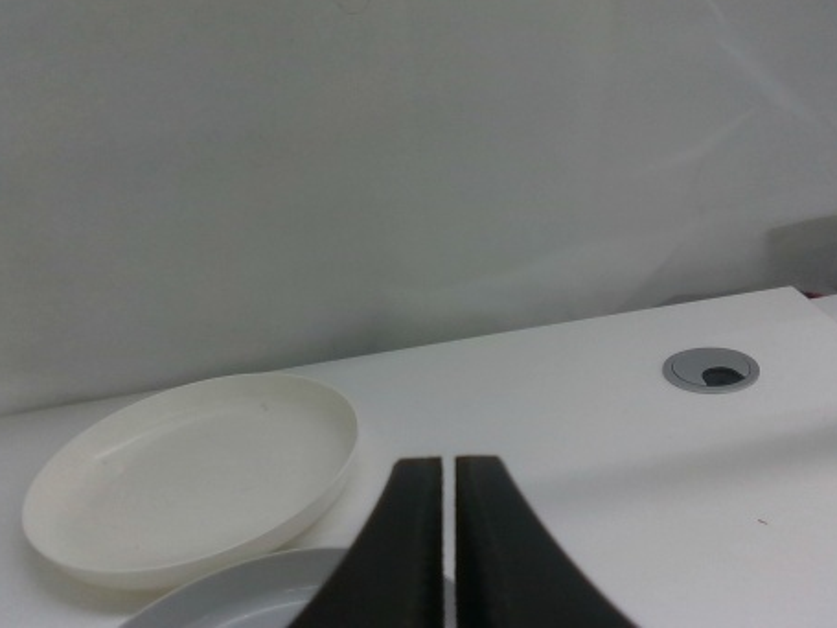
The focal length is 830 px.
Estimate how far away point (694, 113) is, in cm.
59.9
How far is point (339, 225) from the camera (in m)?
0.583
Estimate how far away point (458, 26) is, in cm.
54.3
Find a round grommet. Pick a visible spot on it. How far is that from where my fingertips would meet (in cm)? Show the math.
Where the fingertips would meet: at (460, 525), depth: about 11.9 cm
Round grommet: at (705, 369), depth: about 51.8 cm
Forward = object depth - fingertip depth = 51.8 - 11.9 = 39.9 cm
Right of the fingertips: about 17.7 cm
Down from the fingertips: about 1.0 cm
Distance = sqrt(forward^2 + right^2 + down^2) = sqrt(39.9^2 + 17.7^2 + 1.0^2) = 43.7 cm
